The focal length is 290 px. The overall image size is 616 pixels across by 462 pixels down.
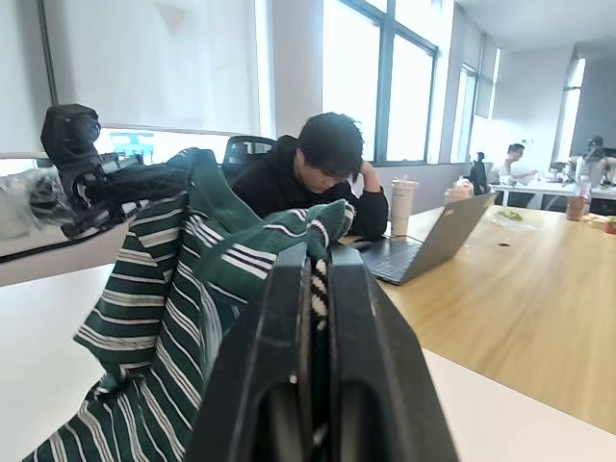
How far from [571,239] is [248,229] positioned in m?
1.430

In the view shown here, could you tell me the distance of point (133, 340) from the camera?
0.608 feet

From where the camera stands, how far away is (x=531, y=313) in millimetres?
528

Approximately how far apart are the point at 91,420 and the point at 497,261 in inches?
36.75

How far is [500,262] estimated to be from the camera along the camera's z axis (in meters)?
0.825

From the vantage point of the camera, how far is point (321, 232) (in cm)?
9.3

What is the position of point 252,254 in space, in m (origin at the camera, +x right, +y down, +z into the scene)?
(-0.024, 0.005, 0.120)

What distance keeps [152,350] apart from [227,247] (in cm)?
10.8

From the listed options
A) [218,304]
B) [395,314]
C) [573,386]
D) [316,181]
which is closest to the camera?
[395,314]

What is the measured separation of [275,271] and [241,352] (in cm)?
2.1

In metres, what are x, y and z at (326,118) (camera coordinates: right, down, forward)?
(0.043, -0.344, 0.810)

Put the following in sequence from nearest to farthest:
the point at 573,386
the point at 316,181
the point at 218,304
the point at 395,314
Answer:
the point at 395,314 < the point at 218,304 < the point at 573,386 < the point at 316,181

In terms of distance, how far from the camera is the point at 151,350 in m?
0.187

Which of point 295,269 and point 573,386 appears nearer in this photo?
point 295,269

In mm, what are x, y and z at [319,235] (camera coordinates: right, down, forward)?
(2, -2, 91)

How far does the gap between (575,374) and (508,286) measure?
284 millimetres

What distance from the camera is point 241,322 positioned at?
0.218ft

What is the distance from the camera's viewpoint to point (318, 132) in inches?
31.64

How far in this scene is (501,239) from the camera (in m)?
1.105

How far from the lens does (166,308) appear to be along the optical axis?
0.182 meters

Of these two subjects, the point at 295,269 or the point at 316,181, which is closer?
the point at 295,269

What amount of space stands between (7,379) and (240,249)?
0.516m
